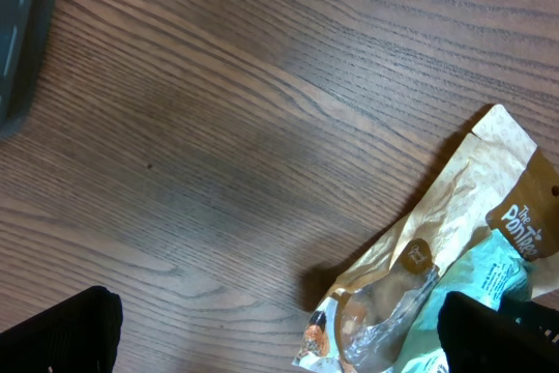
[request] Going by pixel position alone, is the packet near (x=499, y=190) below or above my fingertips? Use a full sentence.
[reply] In the camera image, the packet near (x=499, y=190) is above the fingertips.
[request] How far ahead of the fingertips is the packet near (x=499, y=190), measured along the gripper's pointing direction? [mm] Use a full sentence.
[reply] Looking down the gripper's axis, the fingertips are behind the packet near (x=499, y=190) by 125 millimeters.
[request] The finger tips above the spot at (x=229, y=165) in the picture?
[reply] No.
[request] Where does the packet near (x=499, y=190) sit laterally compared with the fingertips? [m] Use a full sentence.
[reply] The lateral move that lines the hand up with the packet near (x=499, y=190) is 0.147 meters to the right.
